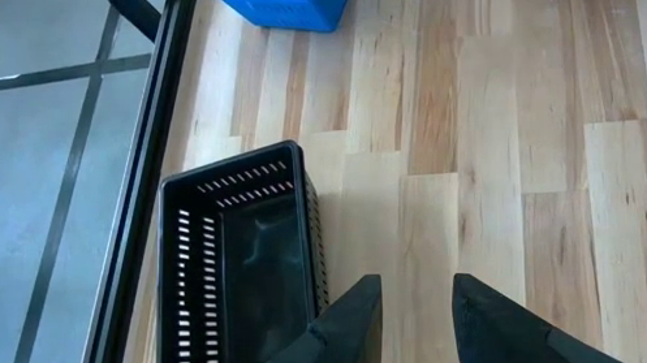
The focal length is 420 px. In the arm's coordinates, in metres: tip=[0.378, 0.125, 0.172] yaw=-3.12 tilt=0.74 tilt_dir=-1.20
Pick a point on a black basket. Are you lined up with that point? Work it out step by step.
Black basket: pixel (238, 271)
Where the gripper would land if lowered vertically: (483, 338)
Error right in the picture ≈ -0.179 m
Error up in the picture ≈ 0.053 m
Picture right, in the arm's axes = (cos(yaw), sin(yaw)) = (cos(-3.12), sin(-3.12)) = (-1.000, -0.022)
Picture up, in the arm's axes = (-sin(yaw), cos(yaw)) = (0.022, -1.000)
Move = error right * picture right + error up * picture up = -0.179 * (-1.000, -0.022) + 0.053 * (0.022, -1.000) = (0.180, -0.049) m
New position = tip + move = (0.378, 0.125) + (0.180, -0.049) = (0.558, 0.076) m
Length of the move = sqrt(0.180^2 + (-0.049)^2) = 0.187 m
Lined up (within 0.02 m)? 0.187 >= 0.02, so no
